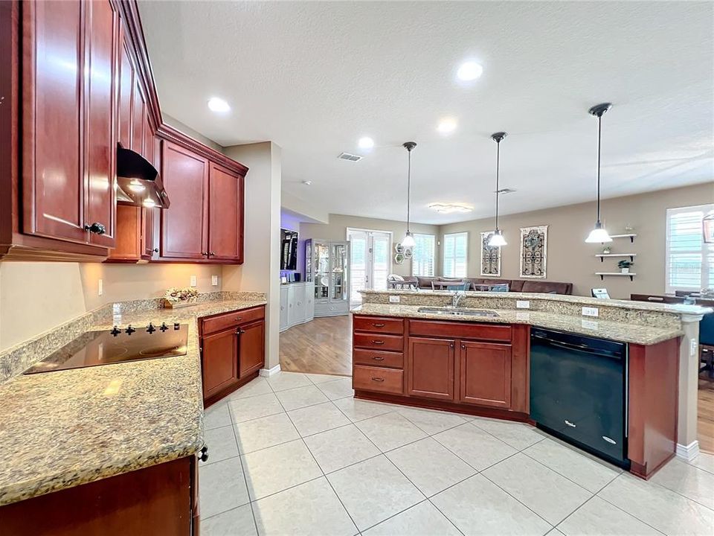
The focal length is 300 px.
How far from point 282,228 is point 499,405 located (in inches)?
211

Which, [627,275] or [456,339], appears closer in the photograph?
[456,339]

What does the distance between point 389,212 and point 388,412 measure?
19.5 feet

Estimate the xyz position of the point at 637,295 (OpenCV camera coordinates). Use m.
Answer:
(4.37, 0.42, 4.65)

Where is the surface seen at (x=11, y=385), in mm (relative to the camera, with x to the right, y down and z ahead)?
(-1293, 439, 1115)

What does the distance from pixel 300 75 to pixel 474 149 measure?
2307mm

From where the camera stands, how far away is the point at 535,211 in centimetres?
735

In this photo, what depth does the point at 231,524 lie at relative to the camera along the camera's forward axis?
153 centimetres

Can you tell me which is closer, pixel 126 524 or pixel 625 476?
pixel 126 524

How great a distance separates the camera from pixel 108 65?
114 centimetres

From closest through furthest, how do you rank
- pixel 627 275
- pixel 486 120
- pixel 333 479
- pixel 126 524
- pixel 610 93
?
1. pixel 126 524
2. pixel 333 479
3. pixel 610 93
4. pixel 486 120
5. pixel 627 275

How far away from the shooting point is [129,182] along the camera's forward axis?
1.52m

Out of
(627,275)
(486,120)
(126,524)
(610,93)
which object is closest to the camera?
(126,524)

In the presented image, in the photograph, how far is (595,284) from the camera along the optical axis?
6183mm

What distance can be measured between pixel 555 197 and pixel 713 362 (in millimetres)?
3495

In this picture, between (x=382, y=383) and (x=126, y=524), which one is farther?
(x=382, y=383)

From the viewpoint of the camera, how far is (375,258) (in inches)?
354

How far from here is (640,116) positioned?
108 inches

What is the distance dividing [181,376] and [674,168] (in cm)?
615

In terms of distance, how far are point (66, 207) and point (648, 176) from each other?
21.3ft

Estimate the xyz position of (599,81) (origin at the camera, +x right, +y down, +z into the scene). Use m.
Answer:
(1.83, -1.40, 2.24)

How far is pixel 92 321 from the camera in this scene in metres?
2.10

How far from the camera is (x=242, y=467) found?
195cm
